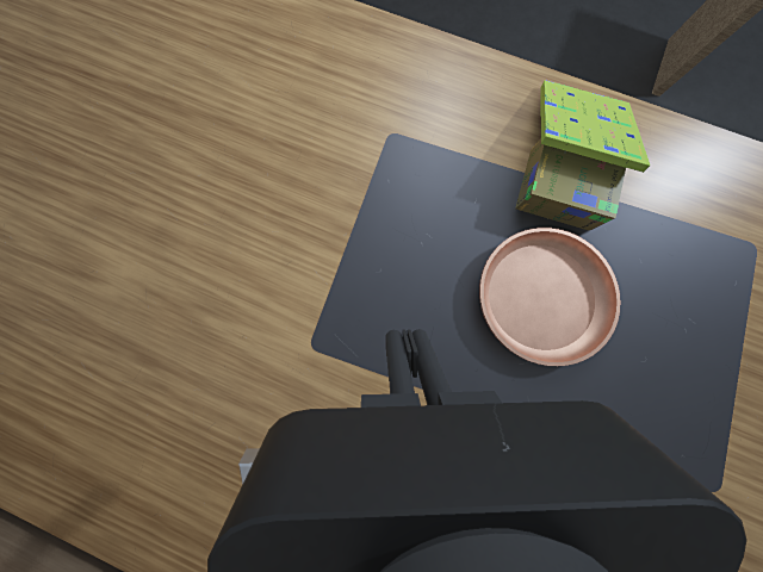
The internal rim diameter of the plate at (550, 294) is 6 in.
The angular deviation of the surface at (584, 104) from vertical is 66 degrees.
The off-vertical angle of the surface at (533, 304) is 90 degrees.
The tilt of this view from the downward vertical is 9 degrees.
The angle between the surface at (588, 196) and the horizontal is 0 degrees.
